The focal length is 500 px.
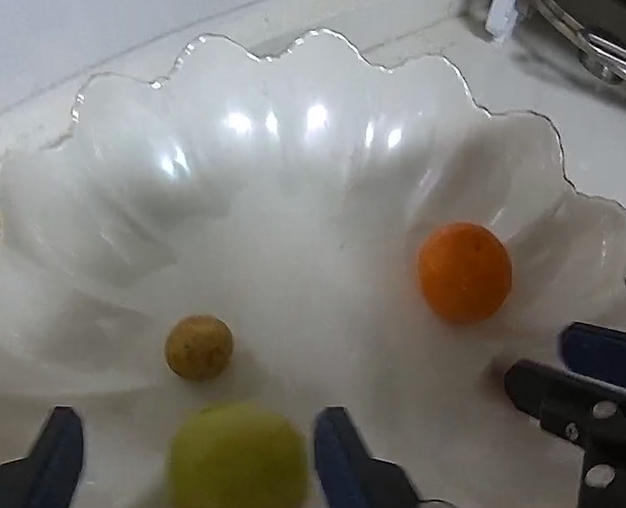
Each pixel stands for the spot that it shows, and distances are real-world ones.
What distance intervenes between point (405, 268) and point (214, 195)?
10.2 cm

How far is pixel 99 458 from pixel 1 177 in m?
0.12

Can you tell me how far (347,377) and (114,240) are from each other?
0.12 m

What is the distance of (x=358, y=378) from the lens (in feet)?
0.69

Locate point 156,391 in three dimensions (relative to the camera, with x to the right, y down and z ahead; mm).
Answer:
(-63, 56, 192)

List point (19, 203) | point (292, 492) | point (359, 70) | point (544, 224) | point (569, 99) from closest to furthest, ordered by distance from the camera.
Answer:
point (292, 492), point (19, 203), point (544, 224), point (359, 70), point (569, 99)

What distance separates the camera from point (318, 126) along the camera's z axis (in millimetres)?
260

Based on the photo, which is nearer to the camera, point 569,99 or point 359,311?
point 359,311

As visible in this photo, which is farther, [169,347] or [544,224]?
[544,224]

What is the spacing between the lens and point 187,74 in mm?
234

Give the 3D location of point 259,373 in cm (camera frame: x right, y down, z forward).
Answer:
(-2.2, 5.0, 20.6)

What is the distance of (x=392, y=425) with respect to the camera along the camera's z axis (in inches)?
7.94

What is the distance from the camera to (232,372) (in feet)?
0.67

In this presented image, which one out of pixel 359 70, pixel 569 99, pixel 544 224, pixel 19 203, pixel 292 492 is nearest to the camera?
pixel 292 492

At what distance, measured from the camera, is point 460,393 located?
21.2 centimetres

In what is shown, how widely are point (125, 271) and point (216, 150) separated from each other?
0.253 feet

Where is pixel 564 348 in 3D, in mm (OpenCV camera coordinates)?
(95, 32, 168)

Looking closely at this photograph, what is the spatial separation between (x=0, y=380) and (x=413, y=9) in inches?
15.67

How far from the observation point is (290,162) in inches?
10.27

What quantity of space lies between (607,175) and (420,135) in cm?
18.4

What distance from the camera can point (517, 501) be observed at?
193 millimetres

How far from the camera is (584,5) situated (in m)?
0.42

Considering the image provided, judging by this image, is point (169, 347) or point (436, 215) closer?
point (169, 347)
